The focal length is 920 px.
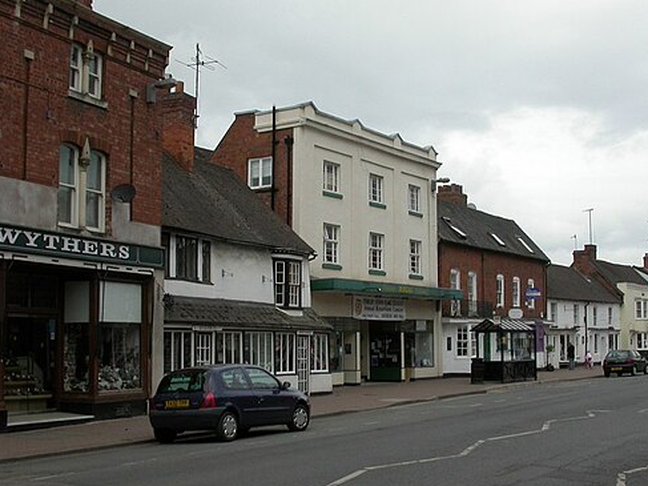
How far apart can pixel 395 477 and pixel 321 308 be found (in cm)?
2324

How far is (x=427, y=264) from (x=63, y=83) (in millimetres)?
24460

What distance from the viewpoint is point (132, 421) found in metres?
22.7

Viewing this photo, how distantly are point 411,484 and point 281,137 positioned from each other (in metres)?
25.6

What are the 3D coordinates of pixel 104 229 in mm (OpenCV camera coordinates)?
(-5492, -332, 23011)

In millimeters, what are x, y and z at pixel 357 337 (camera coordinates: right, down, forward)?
(1419, 4030, 39101)

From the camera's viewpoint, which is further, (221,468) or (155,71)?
(155,71)

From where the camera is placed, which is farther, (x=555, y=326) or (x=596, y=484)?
(x=555, y=326)

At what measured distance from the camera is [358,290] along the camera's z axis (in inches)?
1435

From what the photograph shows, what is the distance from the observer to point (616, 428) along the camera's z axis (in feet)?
65.7

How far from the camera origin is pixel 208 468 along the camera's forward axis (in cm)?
1396

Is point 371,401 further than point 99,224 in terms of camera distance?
Yes

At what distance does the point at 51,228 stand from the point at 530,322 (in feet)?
105

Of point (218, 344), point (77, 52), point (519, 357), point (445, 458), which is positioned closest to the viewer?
point (445, 458)

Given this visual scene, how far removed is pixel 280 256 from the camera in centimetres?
3210

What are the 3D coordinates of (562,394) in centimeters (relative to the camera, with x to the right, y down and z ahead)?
(840, 535, 3226)

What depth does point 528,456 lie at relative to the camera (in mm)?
15209

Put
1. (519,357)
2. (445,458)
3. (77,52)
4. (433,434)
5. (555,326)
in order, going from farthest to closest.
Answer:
(555,326) → (519,357) → (77,52) → (433,434) → (445,458)

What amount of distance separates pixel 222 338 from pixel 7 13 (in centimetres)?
1171

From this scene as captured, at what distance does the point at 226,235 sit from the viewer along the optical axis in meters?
28.9

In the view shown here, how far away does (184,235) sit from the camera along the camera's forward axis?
27.1 metres

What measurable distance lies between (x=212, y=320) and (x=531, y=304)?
3158 centimetres

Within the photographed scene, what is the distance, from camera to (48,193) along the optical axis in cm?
2135
